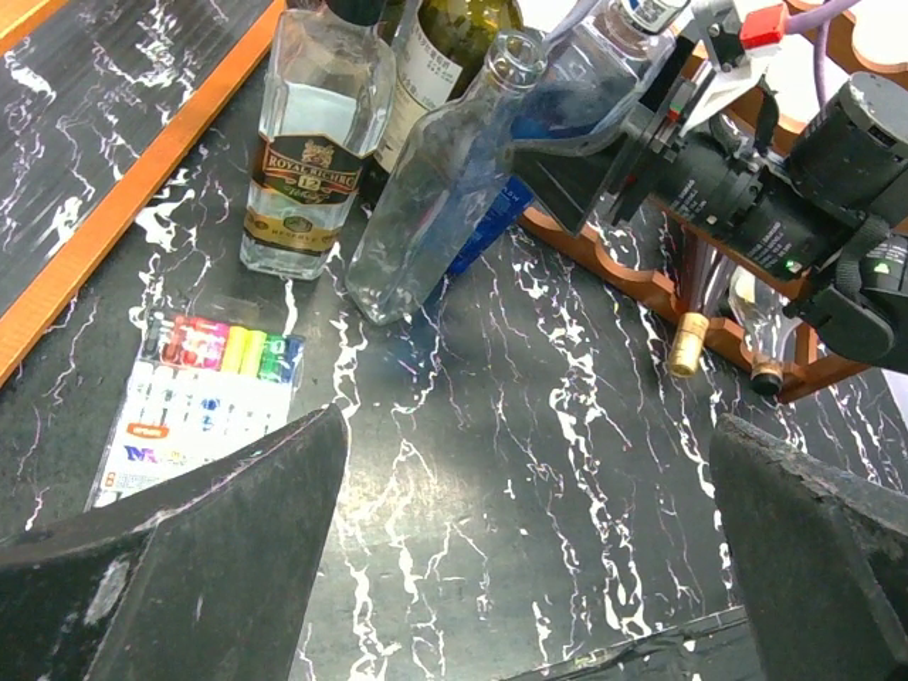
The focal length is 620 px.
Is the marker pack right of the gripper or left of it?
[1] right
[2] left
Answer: 2
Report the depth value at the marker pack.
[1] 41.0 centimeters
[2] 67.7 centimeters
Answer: 1
